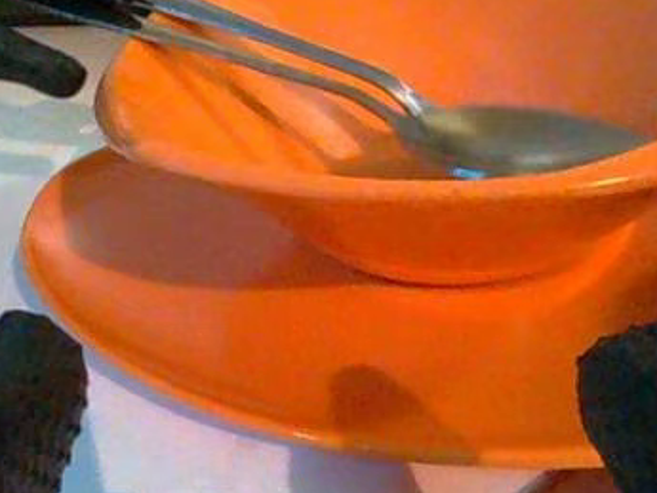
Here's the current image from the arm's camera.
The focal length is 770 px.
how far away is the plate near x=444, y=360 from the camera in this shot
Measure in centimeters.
17.2 cm or so.
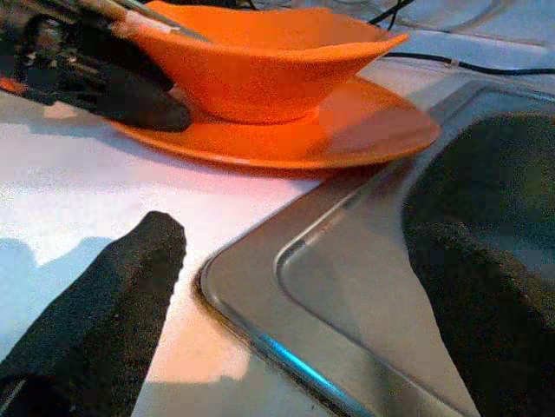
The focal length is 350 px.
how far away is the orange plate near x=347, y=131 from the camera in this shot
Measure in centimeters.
23.0 cm or so.
